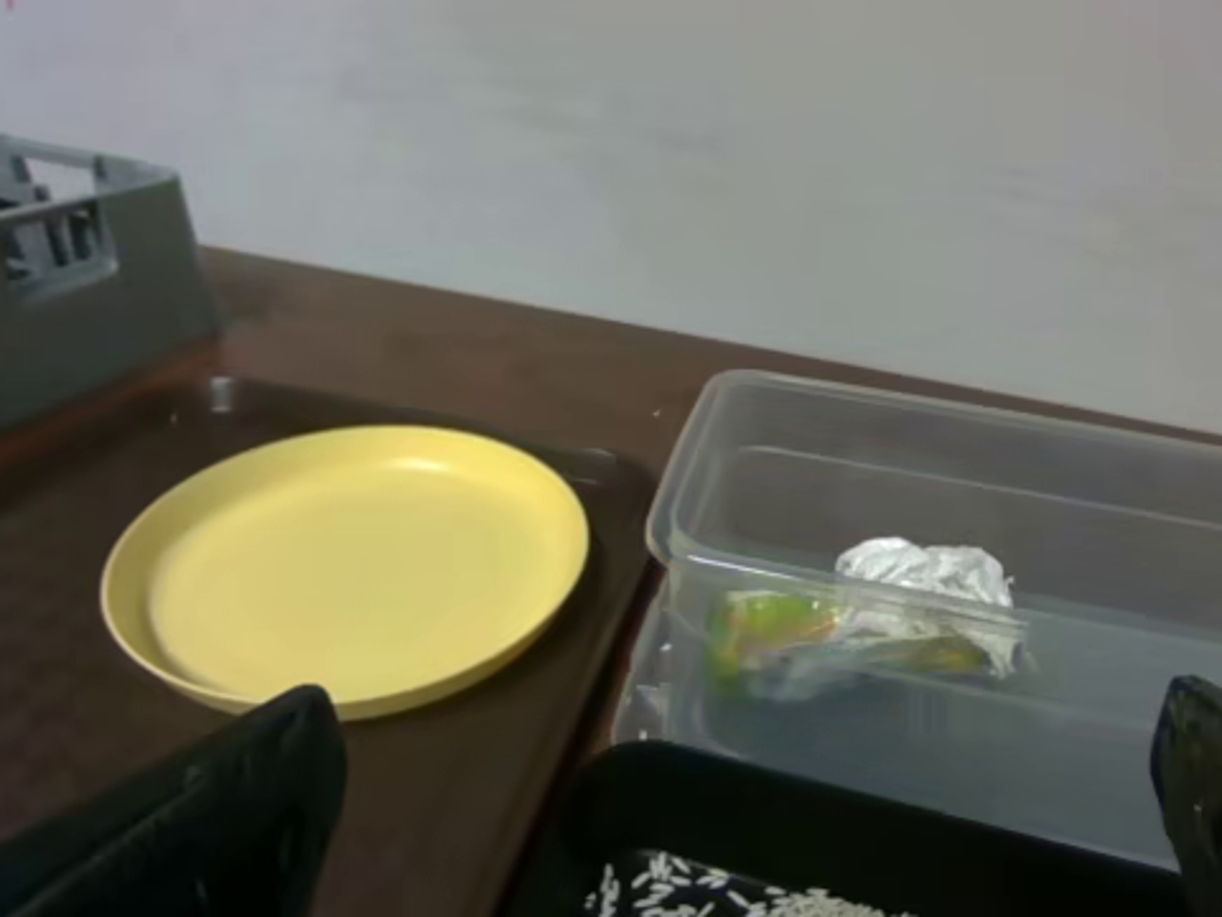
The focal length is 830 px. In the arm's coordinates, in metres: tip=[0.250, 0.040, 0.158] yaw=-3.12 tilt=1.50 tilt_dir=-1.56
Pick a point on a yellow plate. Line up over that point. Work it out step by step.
Yellow plate: pixel (357, 564)
Spot straight below the gripper: below the picture
Gap right in the picture ≈ -0.150 m
Gap up in the picture ≈ 0.225 m
Picture right, in the arm's axes = (cos(yaw), sin(yaw)) = (cos(-3.12), sin(-3.12)) = (-1.000, -0.022)
Picture up, in the arm's axes = (-sin(yaw), cos(yaw)) = (0.022, -1.000)
Move = gap right · picture right + gap up · picture up = -0.150 · (-1.000, -0.022) + 0.225 · (0.022, -1.000) = (0.155, -0.222) m
Goal = tip + move = (0.250, 0.040) + (0.155, -0.222) = (0.405, -0.182) m
Distance to move = √(0.155² + (-0.222)²) = 0.271 m
Lined up before moving (within 0.02 m)? 0.271 ≥ 0.02, so no
